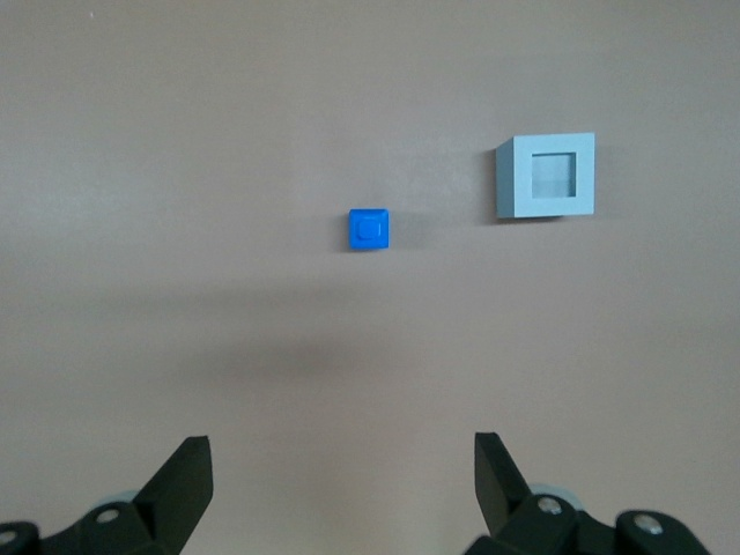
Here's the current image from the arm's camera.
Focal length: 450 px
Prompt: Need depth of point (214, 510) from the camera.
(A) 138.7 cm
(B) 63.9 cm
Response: B

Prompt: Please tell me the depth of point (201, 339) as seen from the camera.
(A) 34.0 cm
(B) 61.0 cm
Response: B

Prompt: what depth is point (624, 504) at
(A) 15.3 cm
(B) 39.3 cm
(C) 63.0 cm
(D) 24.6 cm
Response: C

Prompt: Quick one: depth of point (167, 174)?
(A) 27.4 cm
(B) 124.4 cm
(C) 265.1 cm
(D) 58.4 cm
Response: D

